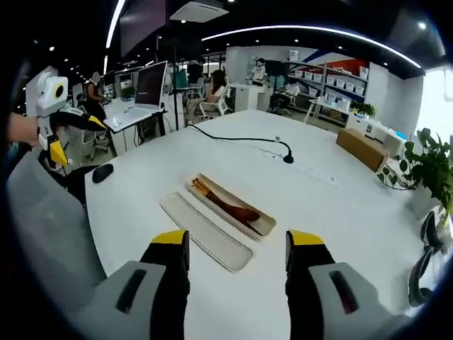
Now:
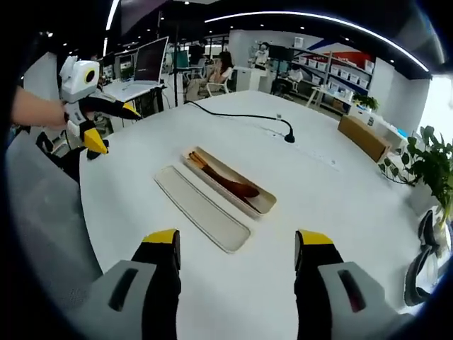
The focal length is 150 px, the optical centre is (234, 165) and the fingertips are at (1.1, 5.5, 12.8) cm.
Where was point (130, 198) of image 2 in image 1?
[138, 222]
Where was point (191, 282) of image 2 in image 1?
[199, 298]
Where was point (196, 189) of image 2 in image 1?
[200, 214]
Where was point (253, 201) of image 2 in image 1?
[254, 224]
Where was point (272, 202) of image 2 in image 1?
[272, 224]
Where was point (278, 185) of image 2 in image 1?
[279, 207]
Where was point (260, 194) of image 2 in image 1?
[260, 217]
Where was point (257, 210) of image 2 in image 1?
[259, 233]
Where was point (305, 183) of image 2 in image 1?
[304, 203]
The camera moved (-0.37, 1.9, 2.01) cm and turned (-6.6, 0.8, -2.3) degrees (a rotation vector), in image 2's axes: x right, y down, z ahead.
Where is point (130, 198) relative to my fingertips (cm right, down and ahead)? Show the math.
In image 1: (138, 222)
Lens distortion: too large to triangulate
Estimated depth ~ 25.2 cm
Right of the camera ~ -21.6 cm
Down from the camera ~ 7.0 cm
Offset = (right, down, depth) - fingertips = (-21.6, 7.0, 25.2) - (1.1, 5.5, 12.8) = (-22.7, 1.5, 12.4) cm
Would the fingertips close on that exact spot? no
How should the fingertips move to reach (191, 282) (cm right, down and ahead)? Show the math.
In image 1: (199, 298)
Lens distortion: too large to triangulate
Estimated depth ~ 15.7 cm
Right of the camera ~ -6.0 cm
Down from the camera ~ 16.6 cm
Offset = (right, down, depth) - fingertips = (-6.0, 16.6, 15.7) - (1.1, 5.5, 12.8) = (-7.1, 11.1, 2.9) cm
Would the fingertips close on that exact spot? no
